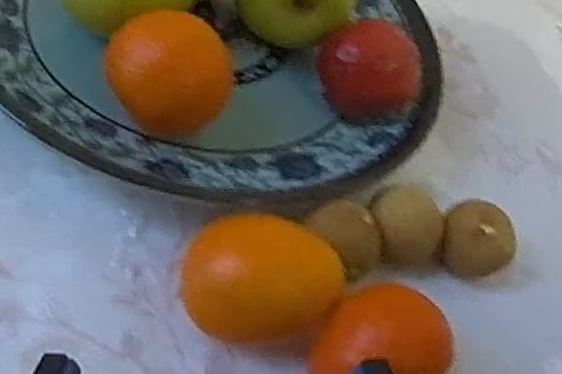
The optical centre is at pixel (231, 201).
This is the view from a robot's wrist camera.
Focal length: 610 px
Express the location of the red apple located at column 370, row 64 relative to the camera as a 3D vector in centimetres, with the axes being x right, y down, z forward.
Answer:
(4.9, -4.7, 17.7)
